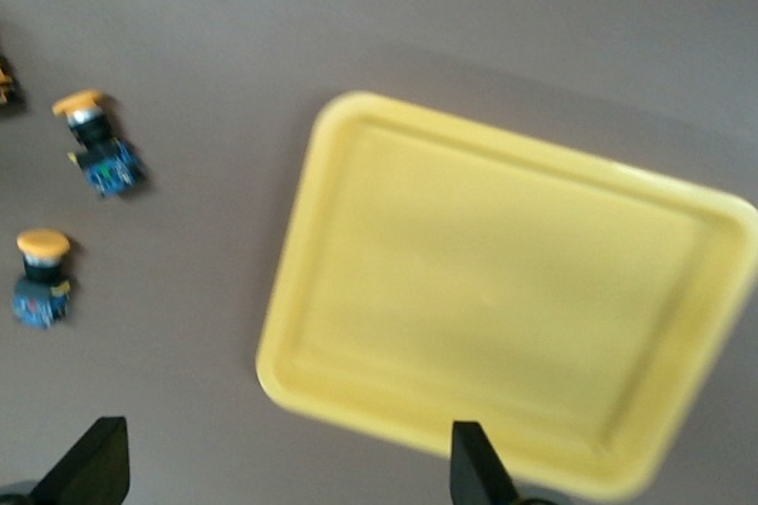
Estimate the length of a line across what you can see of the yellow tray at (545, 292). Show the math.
Actual span: about 33.9 cm
Opposite edges: (285, 239), (712, 361)
Span in pixels = sqrt((712 - 285)^2 + (361 - 239)^2) = 444 px
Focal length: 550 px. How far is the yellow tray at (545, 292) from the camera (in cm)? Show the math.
Distance from the camera = focal length * actual span / span in pixels = 550 * 33.9 / 444 = 42.0 cm
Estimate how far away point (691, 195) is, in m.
0.390
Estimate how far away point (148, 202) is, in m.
0.460
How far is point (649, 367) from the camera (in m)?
0.446
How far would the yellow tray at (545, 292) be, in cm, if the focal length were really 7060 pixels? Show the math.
Distance from the camera = focal length * actual span / span in pixels = 7060 * 33.9 / 444 = 539.0 cm
